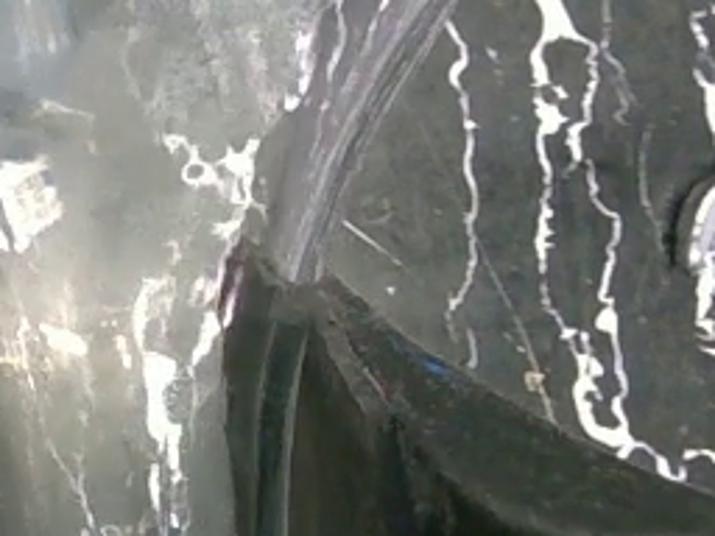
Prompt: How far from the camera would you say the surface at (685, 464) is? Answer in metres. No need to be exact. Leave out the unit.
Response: 0.44

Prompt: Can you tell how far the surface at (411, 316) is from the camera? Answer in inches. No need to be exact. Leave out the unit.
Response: 15

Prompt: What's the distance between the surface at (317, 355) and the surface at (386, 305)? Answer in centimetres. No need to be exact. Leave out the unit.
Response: 26

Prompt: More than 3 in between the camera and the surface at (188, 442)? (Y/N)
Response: Y

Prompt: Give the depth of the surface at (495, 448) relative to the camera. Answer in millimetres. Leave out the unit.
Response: 89

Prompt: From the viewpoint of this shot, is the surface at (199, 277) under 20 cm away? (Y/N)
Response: Y

